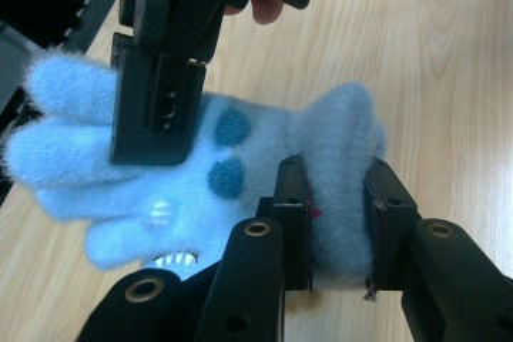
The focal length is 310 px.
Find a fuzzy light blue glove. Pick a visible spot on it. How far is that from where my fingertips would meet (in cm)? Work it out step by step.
Where the fingertips would meet: pixel (328, 191), depth ≈ 11.4 cm
Fuzzy light blue glove: pixel (235, 163), depth ≈ 10.1 cm
Ahead = object depth - fingertip depth = 10.1 - 11.4 = -1.3 cm
Right of the fingertips ≈ -3.1 cm
Down from the fingertips ≈ -1.0 cm
Straight-line distance = √(ahead² + right² + down²) = √((-1.3)² + (-3.1)² + (-1.0)²) = 3.5 cm
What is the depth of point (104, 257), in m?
0.120
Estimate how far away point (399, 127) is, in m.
0.231
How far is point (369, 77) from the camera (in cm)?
25.7
